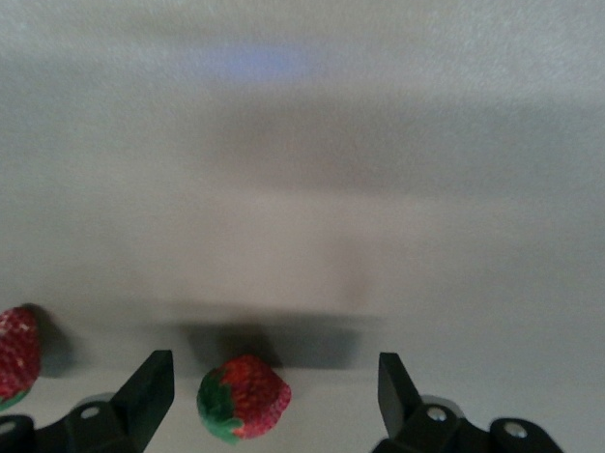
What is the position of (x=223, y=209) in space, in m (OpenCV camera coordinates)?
(-0.029, -0.006, 0.136)

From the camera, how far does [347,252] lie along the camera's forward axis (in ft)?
0.475

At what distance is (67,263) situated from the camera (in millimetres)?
142

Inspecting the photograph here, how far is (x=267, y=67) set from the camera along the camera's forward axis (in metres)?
0.118

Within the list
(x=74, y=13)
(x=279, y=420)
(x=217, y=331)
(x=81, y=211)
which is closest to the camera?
(x=74, y=13)

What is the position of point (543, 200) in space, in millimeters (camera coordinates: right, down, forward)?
(91, -10, 139)

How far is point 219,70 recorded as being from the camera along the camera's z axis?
118mm

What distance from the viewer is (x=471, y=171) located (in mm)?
134

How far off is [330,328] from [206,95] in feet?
0.338

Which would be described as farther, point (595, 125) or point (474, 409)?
point (474, 409)

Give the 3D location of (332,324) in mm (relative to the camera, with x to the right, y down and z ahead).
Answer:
(13, 41, 157)

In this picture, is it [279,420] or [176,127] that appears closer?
[176,127]

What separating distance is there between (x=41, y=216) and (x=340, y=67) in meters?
0.118

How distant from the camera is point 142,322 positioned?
154 mm

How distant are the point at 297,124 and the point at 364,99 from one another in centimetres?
2.4

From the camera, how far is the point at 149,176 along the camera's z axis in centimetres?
13.1

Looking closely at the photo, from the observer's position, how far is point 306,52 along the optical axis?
0.117 m

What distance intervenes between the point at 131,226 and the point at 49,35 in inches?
2.55

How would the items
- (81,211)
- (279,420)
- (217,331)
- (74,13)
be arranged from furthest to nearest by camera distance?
(279,420) > (217,331) > (81,211) > (74,13)

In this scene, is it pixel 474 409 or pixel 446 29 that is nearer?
pixel 446 29

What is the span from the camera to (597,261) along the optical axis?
0.493 ft

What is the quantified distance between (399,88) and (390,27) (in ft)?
0.060

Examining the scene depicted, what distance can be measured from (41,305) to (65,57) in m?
0.096
